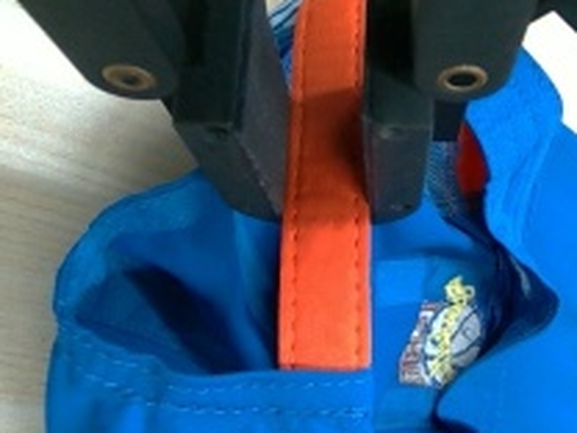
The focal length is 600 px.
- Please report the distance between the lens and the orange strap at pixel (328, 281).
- 101 mm
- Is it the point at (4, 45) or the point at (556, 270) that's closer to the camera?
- The point at (4, 45)
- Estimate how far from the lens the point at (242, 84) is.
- 79 mm
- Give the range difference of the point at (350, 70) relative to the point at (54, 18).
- 56 mm
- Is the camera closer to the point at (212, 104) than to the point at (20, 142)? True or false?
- True
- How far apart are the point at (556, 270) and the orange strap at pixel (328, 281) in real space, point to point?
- 168 mm
